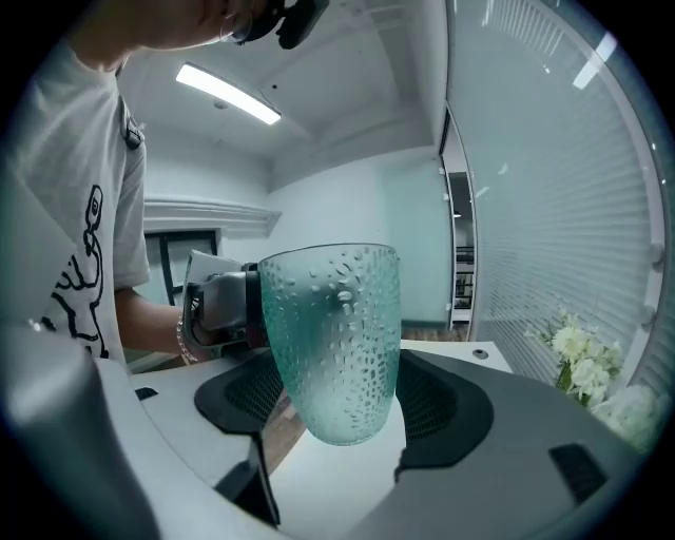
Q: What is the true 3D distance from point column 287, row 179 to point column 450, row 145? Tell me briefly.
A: Close to 2.66 meters.
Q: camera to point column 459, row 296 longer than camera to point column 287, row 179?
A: No.
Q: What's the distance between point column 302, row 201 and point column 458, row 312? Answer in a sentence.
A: They're about 3.16 meters apart.
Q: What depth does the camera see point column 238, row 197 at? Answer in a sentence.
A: I'd estimate 2.46 meters.
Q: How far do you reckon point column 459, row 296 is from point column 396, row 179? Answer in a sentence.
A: I get 1.97 meters.
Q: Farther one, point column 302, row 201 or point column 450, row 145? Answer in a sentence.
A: It would be point column 302, row 201.
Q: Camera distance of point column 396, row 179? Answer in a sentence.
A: Point column 396, row 179 sits about 1.89 meters away.
